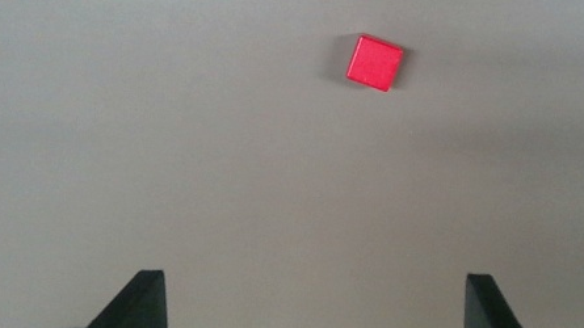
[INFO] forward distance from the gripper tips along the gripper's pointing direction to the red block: 40.5 centimetres
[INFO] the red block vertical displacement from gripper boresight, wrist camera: up 8.7 centimetres
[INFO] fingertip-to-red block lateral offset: right 4.2 centimetres
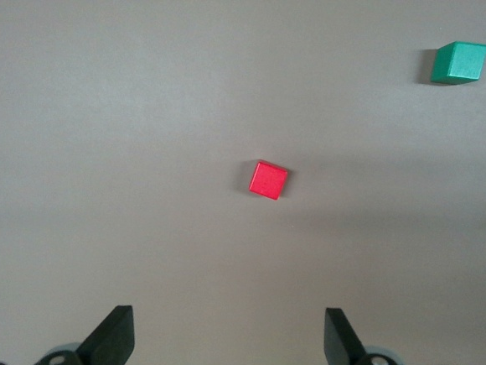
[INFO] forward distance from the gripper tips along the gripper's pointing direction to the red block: 36.8 centimetres
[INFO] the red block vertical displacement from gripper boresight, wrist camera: up 7.0 centimetres
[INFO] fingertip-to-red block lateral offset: right 4.0 centimetres
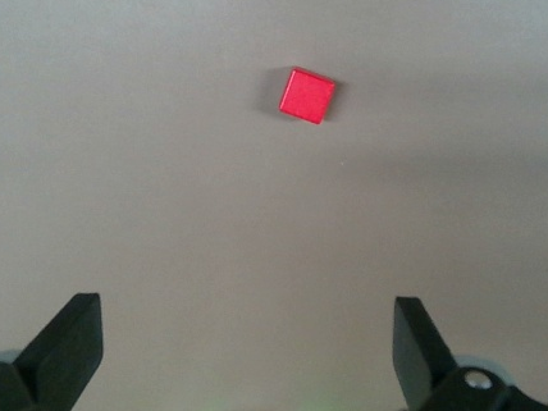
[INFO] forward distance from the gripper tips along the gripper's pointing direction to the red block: 39.9 centimetres
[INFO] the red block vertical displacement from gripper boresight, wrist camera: up 8.0 centimetres
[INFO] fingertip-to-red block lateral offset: right 4.2 centimetres
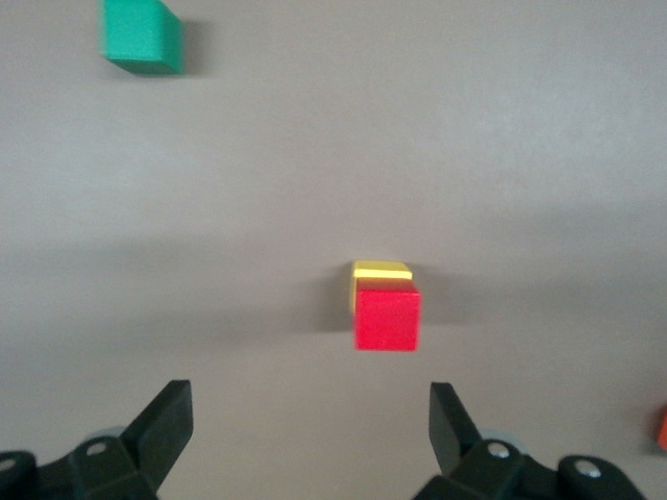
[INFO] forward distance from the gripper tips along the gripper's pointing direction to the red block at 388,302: 15.3 centimetres
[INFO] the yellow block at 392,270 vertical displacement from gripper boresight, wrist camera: up 3.0 centimetres
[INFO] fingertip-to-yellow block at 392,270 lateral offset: right 6.1 centimetres
